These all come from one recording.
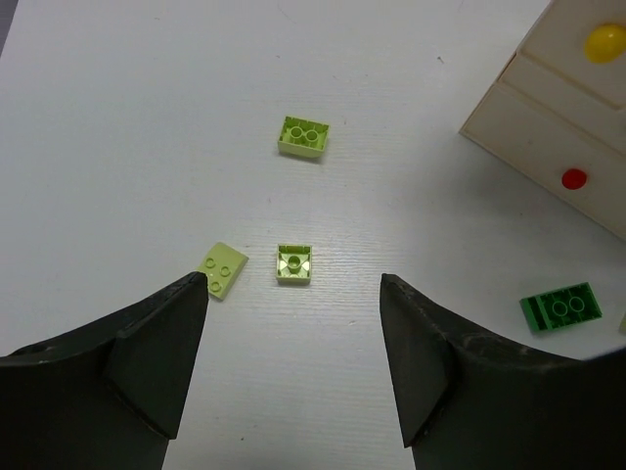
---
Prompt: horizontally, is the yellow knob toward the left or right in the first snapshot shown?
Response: Right.

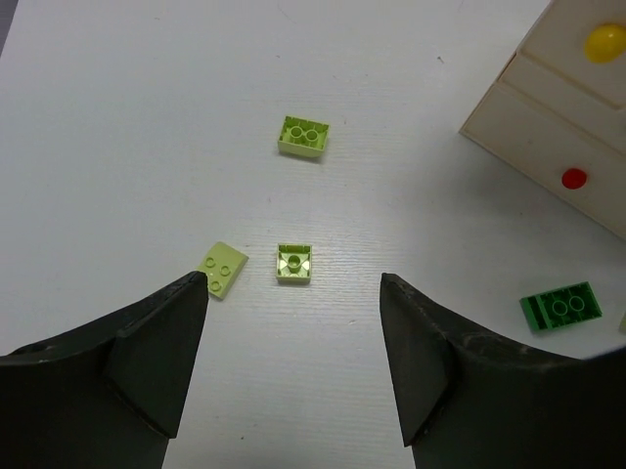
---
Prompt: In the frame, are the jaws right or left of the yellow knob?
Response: Left.

